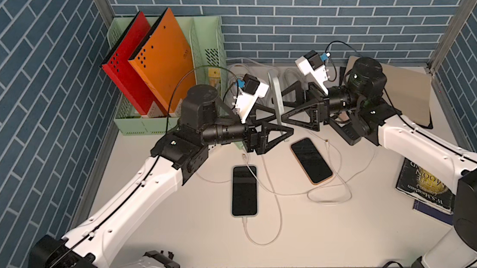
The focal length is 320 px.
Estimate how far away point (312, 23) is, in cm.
112.5
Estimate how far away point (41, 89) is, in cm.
77.1
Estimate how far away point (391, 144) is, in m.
0.61
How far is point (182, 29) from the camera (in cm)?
103.4
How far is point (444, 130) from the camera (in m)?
1.07
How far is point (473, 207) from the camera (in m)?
0.46
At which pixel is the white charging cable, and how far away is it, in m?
(344, 178), 0.938 m
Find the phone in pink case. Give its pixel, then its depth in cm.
(315, 167), 95.2 cm
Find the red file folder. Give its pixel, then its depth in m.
(117, 63), 0.842 m
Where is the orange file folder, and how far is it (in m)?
(156, 56), 0.859 m
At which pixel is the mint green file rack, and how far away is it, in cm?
(119, 26), 100.3 cm
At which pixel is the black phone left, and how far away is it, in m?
(244, 182), 0.916 m
